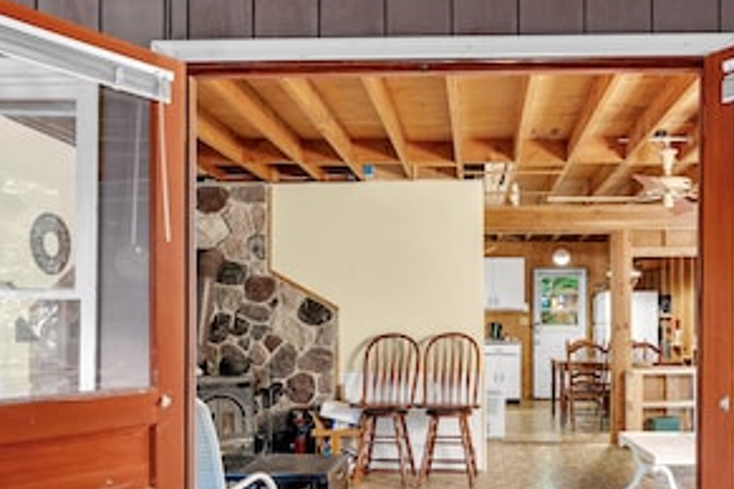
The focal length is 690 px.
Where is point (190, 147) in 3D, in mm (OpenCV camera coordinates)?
(-526, -283, 2302)

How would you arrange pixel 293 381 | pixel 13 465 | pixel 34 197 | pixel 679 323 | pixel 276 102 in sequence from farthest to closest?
pixel 679 323, pixel 293 381, pixel 276 102, pixel 34 197, pixel 13 465

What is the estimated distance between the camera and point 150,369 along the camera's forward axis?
6.79ft

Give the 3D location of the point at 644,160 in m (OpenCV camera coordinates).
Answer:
(2.13, -0.63, 5.15)

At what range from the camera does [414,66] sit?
7.28 feet

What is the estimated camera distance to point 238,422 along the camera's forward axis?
5370 mm

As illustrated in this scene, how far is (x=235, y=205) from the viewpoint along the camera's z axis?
5918 millimetres

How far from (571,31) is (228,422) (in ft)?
13.7

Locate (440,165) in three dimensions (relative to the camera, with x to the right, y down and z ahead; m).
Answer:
(0.57, -0.56, 5.18)

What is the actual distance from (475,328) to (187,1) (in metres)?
3.74

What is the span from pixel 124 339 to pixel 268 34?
1020mm

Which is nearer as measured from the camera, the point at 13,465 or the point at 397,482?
the point at 13,465

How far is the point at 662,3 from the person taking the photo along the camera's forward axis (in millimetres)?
2089

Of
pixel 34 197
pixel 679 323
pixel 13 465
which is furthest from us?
pixel 679 323

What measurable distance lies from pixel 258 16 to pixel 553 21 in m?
0.90

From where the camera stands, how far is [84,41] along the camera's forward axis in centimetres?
205

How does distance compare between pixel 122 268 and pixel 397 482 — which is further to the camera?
pixel 397 482

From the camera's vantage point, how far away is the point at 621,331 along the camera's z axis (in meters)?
6.42

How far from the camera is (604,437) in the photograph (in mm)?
6597

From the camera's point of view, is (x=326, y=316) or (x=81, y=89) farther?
(x=326, y=316)

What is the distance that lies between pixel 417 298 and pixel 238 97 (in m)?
2.34

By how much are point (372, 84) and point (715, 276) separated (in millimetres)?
2072

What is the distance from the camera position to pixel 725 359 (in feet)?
5.85
